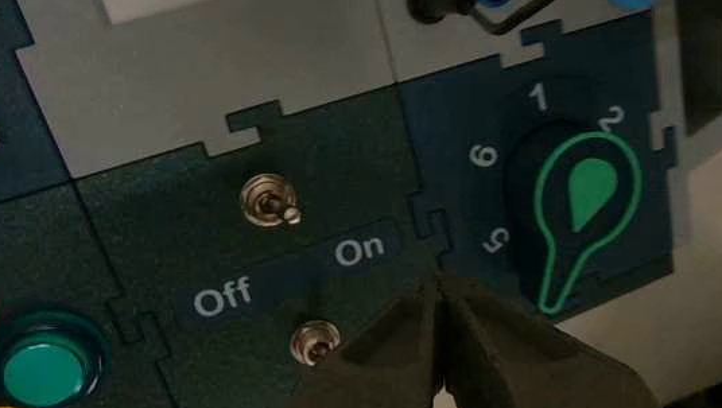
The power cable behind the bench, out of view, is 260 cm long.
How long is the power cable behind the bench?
260 cm
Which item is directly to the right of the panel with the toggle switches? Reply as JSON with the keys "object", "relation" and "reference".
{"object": "rotary dial", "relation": "right of", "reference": "toggle switch panel"}
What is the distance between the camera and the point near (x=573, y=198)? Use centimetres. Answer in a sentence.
The distance between the lens and the point near (x=573, y=198) is 18.8 centimeters.
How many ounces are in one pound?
16 ounces
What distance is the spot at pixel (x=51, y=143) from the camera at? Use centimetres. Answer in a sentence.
Relative to the camera, the spot at pixel (x=51, y=143) sits at a depth of 16.6 centimeters.
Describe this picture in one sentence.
A dark gripper is in front of a control panel made of interlocking tiles, with two metal toggle switches, a green button and a numbered rotary dial with a green pointer.
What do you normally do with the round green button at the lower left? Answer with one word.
Press
